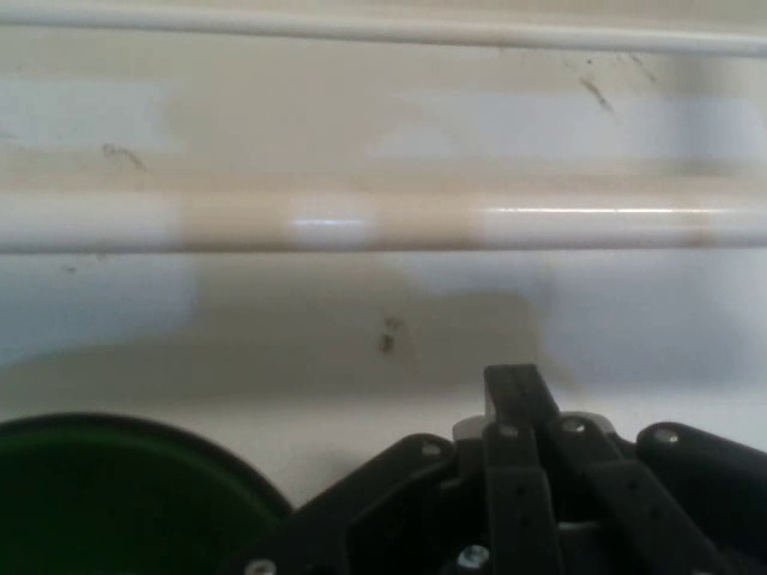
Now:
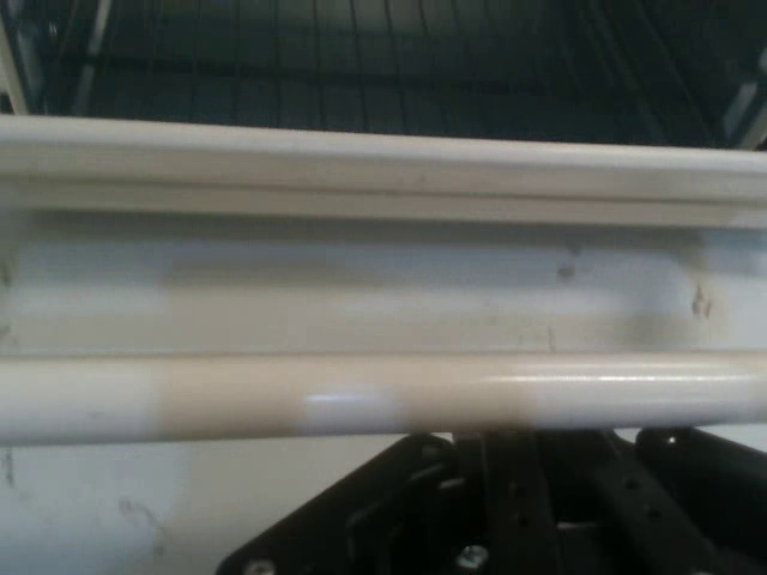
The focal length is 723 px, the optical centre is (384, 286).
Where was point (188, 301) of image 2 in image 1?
out of view
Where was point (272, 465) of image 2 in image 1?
[258, 128]
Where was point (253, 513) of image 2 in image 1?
[240, 170]
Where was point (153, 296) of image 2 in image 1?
out of view
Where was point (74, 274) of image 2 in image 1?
out of view
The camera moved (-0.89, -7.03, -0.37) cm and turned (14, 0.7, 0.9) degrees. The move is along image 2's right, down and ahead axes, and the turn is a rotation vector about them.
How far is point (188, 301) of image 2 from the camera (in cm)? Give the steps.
Match in image 1: out of view, so can't triangulate
Depth by eye ≈ 37.8 cm
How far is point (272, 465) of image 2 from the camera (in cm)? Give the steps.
Match in image 1: (258, 128)
Lens distortion: small
Corrected for the turn = (258, 128) rotated by (-14, -0.7, -0.9) degrees = (251, 309)
Parallax in y = 309 − 465 = -156 px
Pixels from centre = 309 − 286 = 23 px
Depth = (focal length × move down − pixels from centre × move ahead) / parallax = (723 × (-7.03) − 23 × (-0.37)) / (-156) = (-5082.69 − (-8.51)) / (-156) = -5074.18 / (-156) = 32.5 cm
